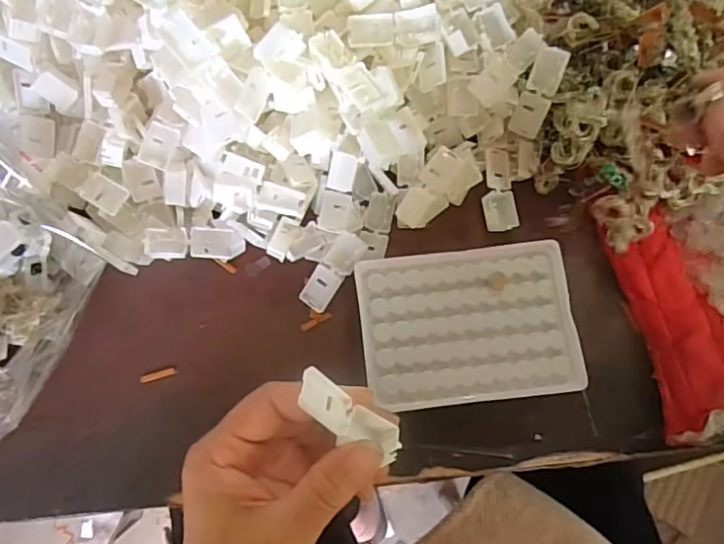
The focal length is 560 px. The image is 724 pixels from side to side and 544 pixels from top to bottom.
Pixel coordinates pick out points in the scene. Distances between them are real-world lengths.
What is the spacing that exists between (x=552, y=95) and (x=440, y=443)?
0.229 metres

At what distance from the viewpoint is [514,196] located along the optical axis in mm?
390

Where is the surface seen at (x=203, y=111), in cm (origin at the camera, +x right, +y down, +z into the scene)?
(-9.5, -9.6, 33.5)

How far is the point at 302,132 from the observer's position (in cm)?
32.2

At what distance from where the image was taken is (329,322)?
1.220 feet

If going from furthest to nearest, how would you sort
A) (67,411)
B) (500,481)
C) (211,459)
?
(500,481) > (67,411) > (211,459)

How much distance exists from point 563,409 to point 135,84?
34.9 centimetres

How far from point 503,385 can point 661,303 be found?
0.124 meters

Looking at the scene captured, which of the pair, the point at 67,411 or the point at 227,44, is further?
the point at 67,411

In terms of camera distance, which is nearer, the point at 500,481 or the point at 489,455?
the point at 489,455

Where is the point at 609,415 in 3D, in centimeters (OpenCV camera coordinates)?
(15.6, 9.0, 35.3)

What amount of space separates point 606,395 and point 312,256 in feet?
0.692

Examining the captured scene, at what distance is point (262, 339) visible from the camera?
368 mm

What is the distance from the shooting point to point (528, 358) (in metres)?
0.341

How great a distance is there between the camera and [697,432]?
344 mm

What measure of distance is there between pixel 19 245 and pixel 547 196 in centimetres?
33.8

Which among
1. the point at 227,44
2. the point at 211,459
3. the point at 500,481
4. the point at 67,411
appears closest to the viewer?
the point at 211,459

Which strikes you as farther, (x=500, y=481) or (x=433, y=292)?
(x=500, y=481)

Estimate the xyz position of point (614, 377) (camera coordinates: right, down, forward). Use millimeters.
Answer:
(162, 68, 360)

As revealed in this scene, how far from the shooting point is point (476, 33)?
0.361 m

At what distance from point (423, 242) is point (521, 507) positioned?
0.224 m

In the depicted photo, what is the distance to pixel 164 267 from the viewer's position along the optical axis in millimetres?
382

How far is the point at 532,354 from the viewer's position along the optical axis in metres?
0.342
